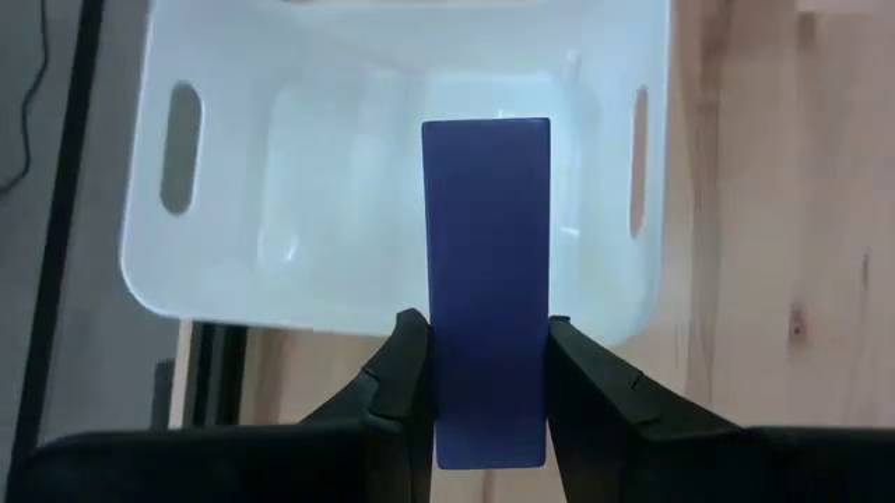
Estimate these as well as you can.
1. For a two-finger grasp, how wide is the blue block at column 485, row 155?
2 cm
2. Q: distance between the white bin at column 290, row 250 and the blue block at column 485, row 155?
18 cm
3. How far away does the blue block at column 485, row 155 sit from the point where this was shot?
8 cm
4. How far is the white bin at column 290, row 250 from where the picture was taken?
24 cm
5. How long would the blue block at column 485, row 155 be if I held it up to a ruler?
7 cm
